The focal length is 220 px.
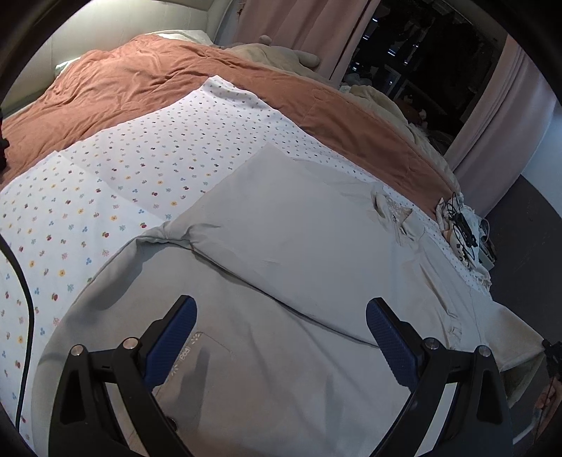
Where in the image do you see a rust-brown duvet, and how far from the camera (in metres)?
(148, 81), 0.392 metres

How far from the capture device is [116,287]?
137mm

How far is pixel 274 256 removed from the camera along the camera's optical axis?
0.766 feet

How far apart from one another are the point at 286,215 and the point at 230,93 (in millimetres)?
444

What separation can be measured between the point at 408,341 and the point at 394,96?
2457 millimetres

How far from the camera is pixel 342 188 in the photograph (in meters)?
0.416

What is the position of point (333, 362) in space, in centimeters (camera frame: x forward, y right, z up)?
(17.5, 5.1, -11.6)

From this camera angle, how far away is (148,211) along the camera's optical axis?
21.4cm

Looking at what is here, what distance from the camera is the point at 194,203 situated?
0.773 ft

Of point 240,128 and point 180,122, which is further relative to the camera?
point 240,128

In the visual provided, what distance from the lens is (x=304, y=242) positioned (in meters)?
0.268

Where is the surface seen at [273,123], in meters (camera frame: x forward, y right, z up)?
(0.529, -0.016, 0.307)

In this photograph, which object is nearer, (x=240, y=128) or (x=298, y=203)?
(x=298, y=203)

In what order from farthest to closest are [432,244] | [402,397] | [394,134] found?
1. [394,134]
2. [432,244]
3. [402,397]

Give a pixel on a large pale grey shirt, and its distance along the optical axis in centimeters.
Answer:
(299,253), 25.2 centimeters

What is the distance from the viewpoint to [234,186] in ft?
0.930

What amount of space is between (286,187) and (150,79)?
0.509 m

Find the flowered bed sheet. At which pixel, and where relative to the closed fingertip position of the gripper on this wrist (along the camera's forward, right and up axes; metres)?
(105, 197), offset (0.063, -0.204, 0.083)

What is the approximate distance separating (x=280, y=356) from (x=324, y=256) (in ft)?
0.468

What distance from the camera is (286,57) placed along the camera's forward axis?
0.788 m
